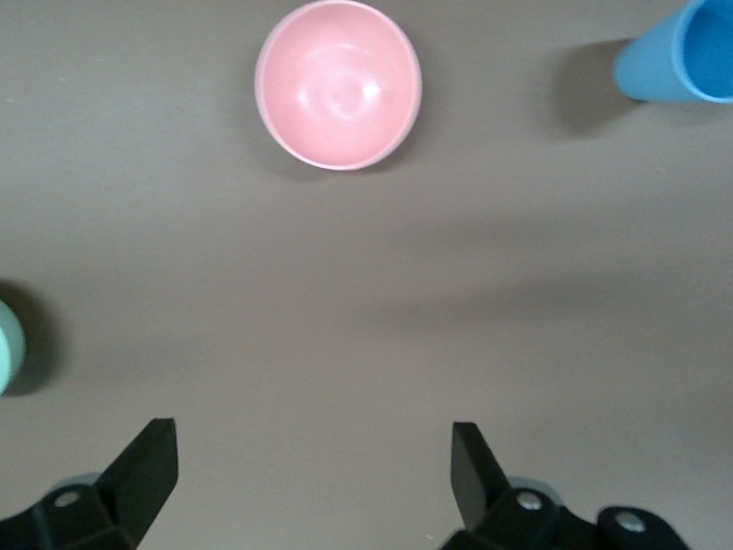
fingertips to the blue cup at (656, 67) (centimetres): 38.2
gripper tip distance to the pink bowl at (337, 71) (centimetres): 34.6
